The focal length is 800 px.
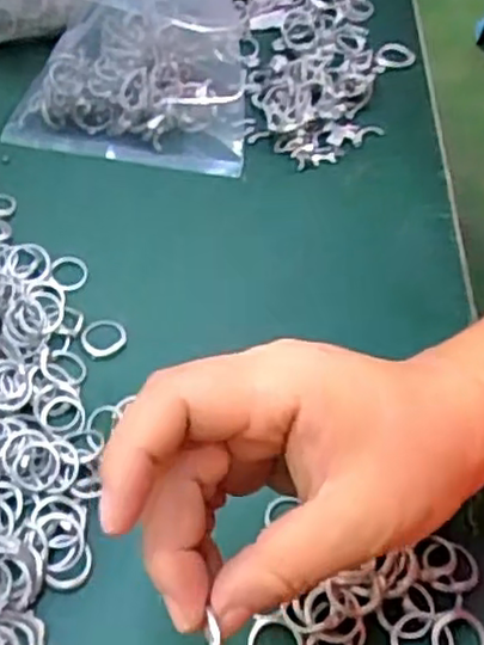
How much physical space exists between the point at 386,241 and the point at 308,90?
104mm

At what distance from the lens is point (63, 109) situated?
469 millimetres

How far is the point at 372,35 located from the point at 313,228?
0.531ft

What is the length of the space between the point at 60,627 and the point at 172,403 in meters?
0.140

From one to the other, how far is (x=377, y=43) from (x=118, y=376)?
28.8cm

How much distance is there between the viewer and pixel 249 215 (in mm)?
454

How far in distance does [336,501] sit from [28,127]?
33.3 centimetres

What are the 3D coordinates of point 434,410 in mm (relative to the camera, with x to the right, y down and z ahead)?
(56, 26, 250)

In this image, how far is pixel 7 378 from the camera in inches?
14.18

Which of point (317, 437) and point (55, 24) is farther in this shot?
point (55, 24)

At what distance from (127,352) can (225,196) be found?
123 millimetres

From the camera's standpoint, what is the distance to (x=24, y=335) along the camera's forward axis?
1.251 ft

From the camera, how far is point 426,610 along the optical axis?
311 mm

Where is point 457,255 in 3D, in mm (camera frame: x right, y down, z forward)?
(111, -36, 436)

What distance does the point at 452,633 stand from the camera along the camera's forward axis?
0.305 meters

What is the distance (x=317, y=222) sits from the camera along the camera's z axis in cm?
44.9

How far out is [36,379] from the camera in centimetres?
36.7

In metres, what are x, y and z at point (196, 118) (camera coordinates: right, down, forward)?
(-0.028, -0.119, 0.466)

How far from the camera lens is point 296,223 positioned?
1.476 ft

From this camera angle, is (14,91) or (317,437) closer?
(317,437)
